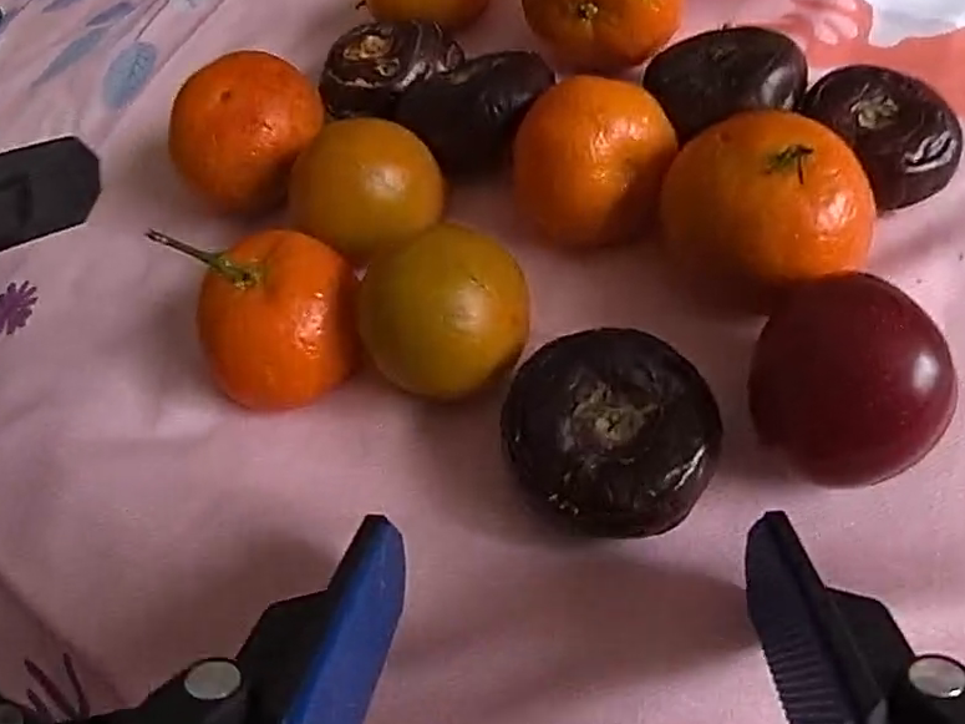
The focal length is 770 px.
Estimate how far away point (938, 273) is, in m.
0.164
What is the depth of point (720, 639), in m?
0.129
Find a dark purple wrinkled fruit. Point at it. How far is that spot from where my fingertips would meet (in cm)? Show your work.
Where the fingertips would meet: pixel (582, 548), depth ≈ 12.9 cm
Dark purple wrinkled fruit: pixel (610, 425), depth ≈ 13.7 cm
Forward = object depth - fingertip depth = 13.7 - 12.9 = 0.8 cm
Right of the fingertips ≈ 0.5 cm
Down from the fingertips ≈ -2.1 cm
Total distance = √(forward² + right² + down²) = √(0.8² + 0.5² + (-2.1)²) = 2.3 cm
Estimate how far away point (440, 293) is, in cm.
14.6
